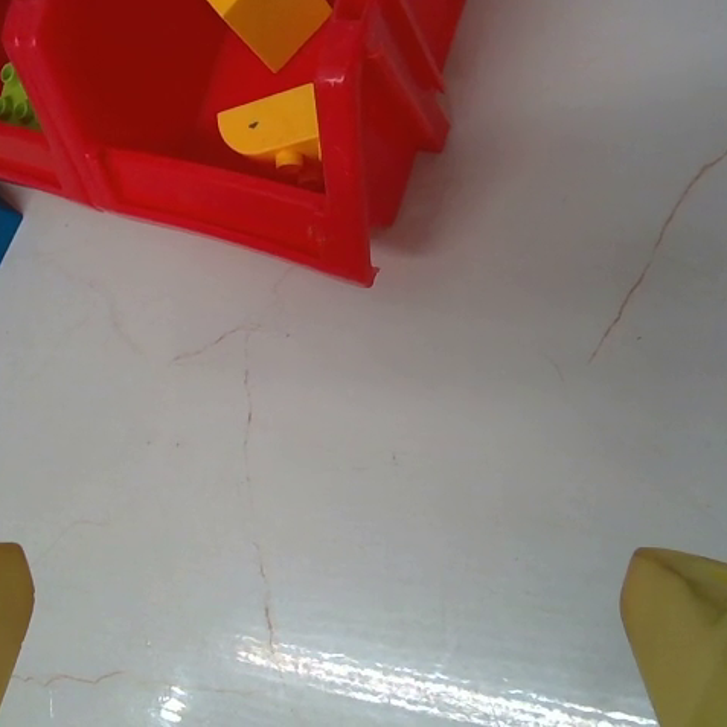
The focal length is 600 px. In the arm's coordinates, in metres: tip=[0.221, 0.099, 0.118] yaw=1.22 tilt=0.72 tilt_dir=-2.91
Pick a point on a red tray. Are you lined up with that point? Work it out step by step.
Red tray: at (130, 78)
Where the gripper would land if lowered vertically: (474, 503)
Error right in the picture ≈ -0.110 m
Error up in the picture ≈ 0.148 m
Picture right, in the arm's axes = (cos(yaw), sin(yaw)) = (cos(1.22), sin(1.22)) = (0.344, 0.939)
Picture up, in the arm's axes = (-sin(yaw), cos(yaw)) = (-0.939, 0.344)
Move = error right × picture right + error up × picture up = -0.110 × (0.344, 0.939) + 0.148 × (-0.939, 0.344) = (-0.177, -0.052) m
New position = tip + move = (0.221, 0.099) + (-0.177, -0.052) = (0.044, 0.047) m
Distance to move = √((-0.177)² + (-0.052)²) = 0.184 m
Lined up (within 0.02 m)? 0.184 ≥ 0.02, so no
